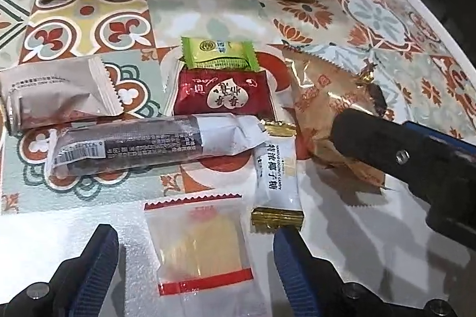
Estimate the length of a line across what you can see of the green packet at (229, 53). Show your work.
Physical size ≈ 4.5 cm
Edges: (182, 52), (256, 55)
Size in pixels = √((256 - 182)² + (55 - 52)²) = 74 px
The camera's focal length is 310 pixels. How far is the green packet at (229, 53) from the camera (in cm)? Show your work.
Depth = focal length × physical size / size in pixels = 310 × 4.5 / 74 = 18.9 cm
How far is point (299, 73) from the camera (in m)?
0.15
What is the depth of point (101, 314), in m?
0.12
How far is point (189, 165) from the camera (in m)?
0.15
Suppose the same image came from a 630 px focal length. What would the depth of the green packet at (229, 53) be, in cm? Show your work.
Depth = focal length × physical size / size in pixels = 630 × 4.5 / 74 = 38.3 cm
